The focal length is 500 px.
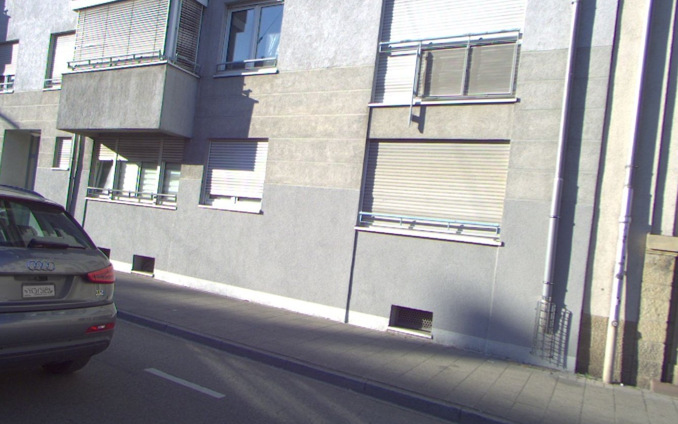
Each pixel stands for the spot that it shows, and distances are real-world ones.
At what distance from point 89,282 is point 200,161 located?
729 cm

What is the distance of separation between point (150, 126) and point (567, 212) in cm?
760

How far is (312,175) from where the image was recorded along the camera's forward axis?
8914 millimetres

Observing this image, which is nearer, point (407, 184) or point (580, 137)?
point (580, 137)

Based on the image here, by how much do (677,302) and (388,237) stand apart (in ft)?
12.7

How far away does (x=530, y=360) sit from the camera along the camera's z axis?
6930mm

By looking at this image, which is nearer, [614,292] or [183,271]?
[614,292]

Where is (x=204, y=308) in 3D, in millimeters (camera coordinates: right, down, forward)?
(-2272, 1552, 8221)

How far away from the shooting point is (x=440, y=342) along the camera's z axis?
7.54 m

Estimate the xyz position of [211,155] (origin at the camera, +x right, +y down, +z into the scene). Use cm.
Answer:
(-266, -111, 1028)

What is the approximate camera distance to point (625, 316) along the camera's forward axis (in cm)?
660

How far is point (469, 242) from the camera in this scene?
7566 millimetres

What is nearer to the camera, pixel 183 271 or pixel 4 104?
pixel 183 271

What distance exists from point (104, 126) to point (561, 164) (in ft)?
29.0

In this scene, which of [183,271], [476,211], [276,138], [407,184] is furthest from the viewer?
[183,271]

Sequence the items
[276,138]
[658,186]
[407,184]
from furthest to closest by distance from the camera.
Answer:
1. [276,138]
2. [407,184]
3. [658,186]

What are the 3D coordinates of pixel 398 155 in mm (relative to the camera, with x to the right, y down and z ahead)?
(967, -890, 8335)

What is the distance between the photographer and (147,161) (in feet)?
36.7

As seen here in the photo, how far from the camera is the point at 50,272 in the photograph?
3049mm

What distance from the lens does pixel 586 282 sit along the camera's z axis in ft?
22.2

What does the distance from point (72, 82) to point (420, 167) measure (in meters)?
8.24

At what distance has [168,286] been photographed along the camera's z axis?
33.5 feet

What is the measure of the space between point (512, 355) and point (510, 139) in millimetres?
2950
